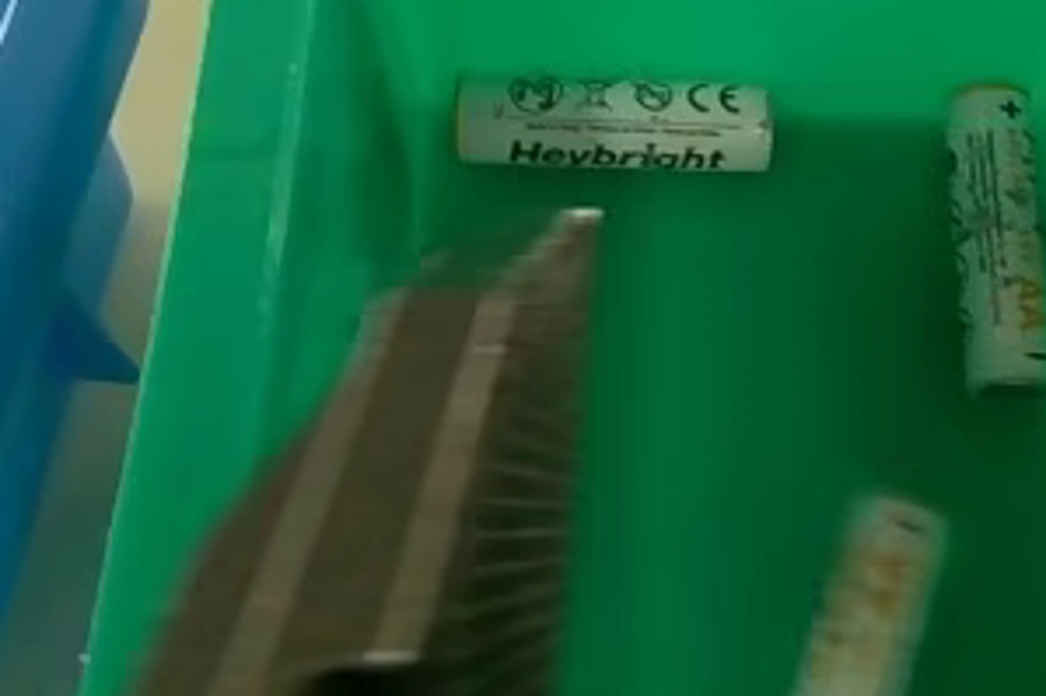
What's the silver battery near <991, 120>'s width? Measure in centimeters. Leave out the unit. 1.3
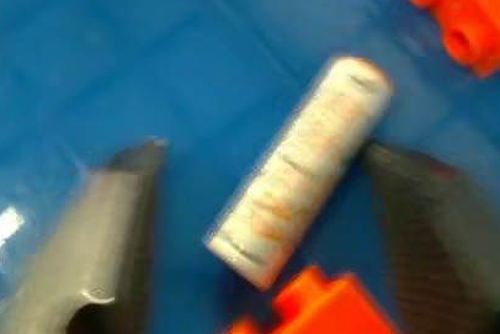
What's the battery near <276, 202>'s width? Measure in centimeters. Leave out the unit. 1.5
